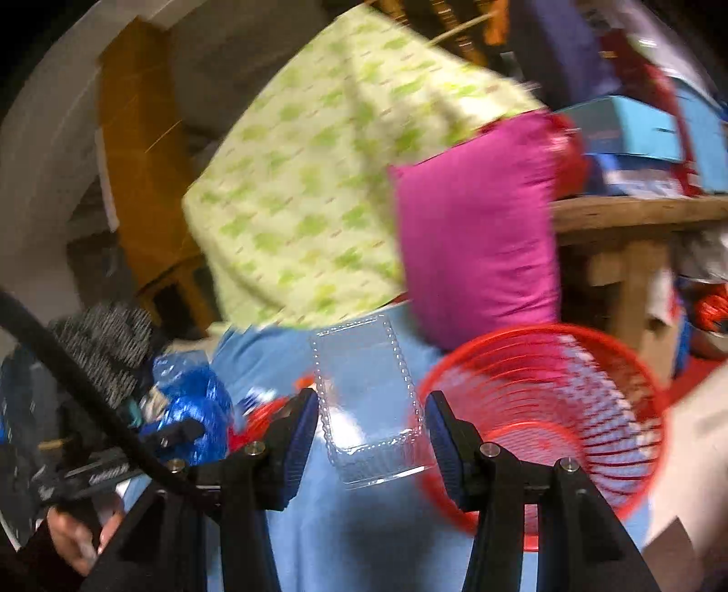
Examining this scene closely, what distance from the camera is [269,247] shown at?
3.618ft

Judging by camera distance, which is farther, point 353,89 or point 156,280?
point 156,280

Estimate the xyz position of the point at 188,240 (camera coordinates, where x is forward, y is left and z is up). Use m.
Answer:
(1.094, 0.860, 0.384)

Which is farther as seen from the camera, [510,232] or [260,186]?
[260,186]

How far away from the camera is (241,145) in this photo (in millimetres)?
1004

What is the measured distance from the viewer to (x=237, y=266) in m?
1.050

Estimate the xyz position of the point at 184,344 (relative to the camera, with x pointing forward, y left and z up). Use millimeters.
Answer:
(1079, 839, -108)

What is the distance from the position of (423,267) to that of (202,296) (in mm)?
1086

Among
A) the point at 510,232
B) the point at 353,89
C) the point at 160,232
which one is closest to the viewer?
the point at 510,232

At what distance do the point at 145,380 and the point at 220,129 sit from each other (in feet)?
12.681

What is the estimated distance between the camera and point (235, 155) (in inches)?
40.20

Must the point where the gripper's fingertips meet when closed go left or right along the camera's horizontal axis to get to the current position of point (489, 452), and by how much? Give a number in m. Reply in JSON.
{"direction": "right", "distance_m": 0.036}

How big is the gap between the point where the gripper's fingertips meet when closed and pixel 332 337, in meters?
0.059

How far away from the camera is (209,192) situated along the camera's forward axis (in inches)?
42.26

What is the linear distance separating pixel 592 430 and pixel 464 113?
642mm

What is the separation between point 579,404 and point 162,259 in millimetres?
1464

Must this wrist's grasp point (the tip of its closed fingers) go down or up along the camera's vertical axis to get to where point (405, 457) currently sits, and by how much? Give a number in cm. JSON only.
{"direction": "down", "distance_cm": 3.1}

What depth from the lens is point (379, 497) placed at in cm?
29.6

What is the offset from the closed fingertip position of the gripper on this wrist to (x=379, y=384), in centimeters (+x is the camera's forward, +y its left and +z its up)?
(2.1, -0.5, 0.2)

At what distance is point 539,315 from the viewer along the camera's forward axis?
0.328 m

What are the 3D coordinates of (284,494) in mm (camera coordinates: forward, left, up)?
(70, 25, -52)

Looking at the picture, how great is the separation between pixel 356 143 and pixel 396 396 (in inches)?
43.70

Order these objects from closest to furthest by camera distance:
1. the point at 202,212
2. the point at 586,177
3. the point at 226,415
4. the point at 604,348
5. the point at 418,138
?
1. the point at 226,415
2. the point at 604,348
3. the point at 586,177
4. the point at 418,138
5. the point at 202,212

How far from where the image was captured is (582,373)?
26.1 cm

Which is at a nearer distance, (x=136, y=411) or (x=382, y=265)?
(x=136, y=411)

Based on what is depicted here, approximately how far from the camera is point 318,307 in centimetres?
102.5

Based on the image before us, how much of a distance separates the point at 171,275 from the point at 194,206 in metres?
0.349
